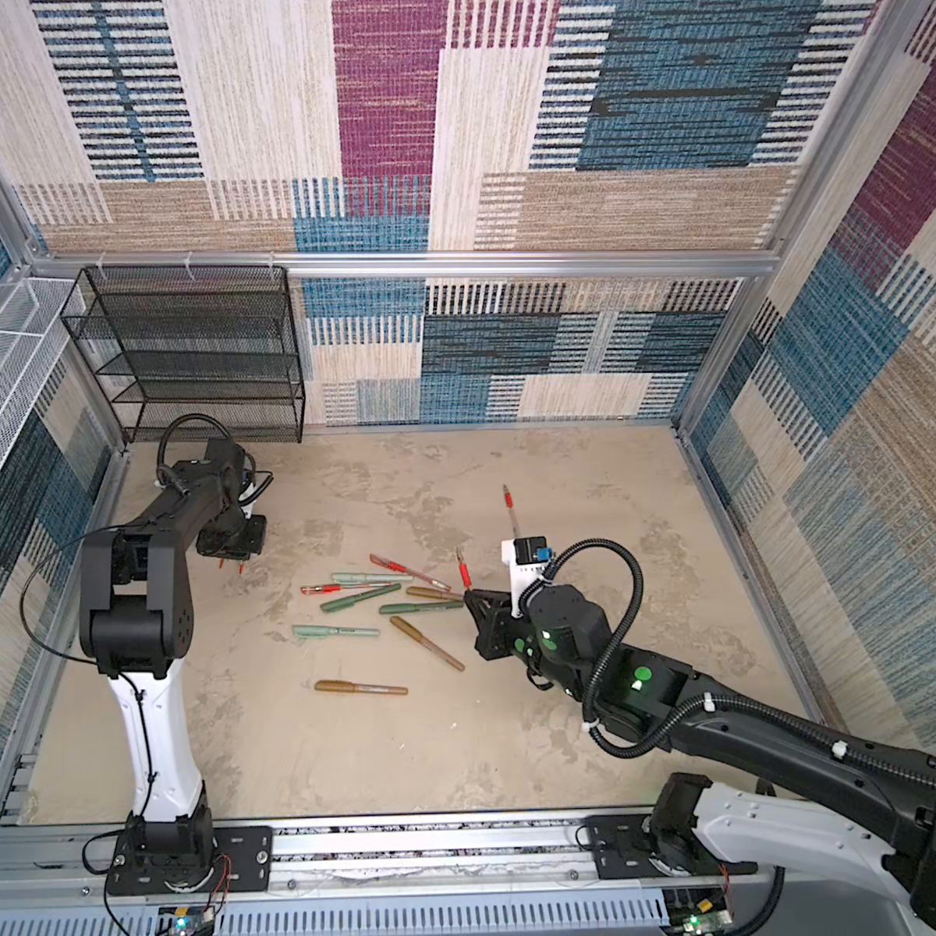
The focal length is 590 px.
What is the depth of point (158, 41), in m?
0.728
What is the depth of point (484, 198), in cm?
89.5
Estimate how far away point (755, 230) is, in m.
0.947
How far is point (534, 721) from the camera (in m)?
0.858
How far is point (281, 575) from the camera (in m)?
1.011
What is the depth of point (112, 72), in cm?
75.6
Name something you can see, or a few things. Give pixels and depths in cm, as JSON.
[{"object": "brown pen diagonal", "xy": [420, 638], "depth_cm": 92.8}, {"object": "black wire mesh shelf", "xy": [181, 353], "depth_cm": 111.1}]
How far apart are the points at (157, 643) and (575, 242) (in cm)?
85.7
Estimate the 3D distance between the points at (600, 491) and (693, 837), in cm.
61.0
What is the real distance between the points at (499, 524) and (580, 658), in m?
0.502
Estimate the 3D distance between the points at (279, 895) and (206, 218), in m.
0.945
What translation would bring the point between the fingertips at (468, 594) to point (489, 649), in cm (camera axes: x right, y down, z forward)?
1.0, 4.5, -10.0
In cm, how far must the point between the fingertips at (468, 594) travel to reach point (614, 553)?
20.9
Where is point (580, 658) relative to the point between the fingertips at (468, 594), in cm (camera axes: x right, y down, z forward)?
8.2, 2.7, -19.9
